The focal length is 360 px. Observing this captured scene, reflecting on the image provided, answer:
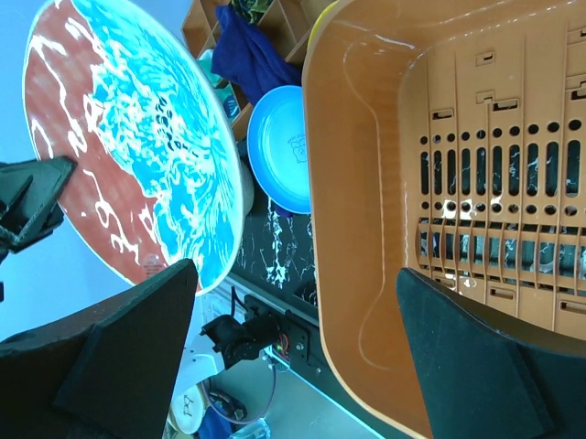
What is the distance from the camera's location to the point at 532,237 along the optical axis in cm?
35.2

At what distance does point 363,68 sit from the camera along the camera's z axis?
1.156ft

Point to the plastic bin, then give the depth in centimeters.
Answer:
(366, 182), 40.2 centimeters

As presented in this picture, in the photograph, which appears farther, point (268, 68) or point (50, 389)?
point (268, 68)

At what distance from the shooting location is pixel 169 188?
0.261 metres

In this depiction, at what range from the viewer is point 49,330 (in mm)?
77

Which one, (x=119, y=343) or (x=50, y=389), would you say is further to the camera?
(x=119, y=343)

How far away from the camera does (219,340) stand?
63.1cm

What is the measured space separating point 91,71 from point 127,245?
0.445 feet

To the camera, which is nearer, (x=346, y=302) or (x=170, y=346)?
(x=170, y=346)

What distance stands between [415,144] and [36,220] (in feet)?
1.289

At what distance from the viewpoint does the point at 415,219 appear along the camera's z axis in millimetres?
441

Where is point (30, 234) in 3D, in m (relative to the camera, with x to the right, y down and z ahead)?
(-0.230, 0.010, 0.306)

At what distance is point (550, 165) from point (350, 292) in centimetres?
23.1

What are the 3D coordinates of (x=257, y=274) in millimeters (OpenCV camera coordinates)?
(-82, 109, 761)

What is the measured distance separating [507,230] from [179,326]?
0.357 metres

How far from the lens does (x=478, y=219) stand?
0.389m

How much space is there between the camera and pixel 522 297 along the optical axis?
369 millimetres
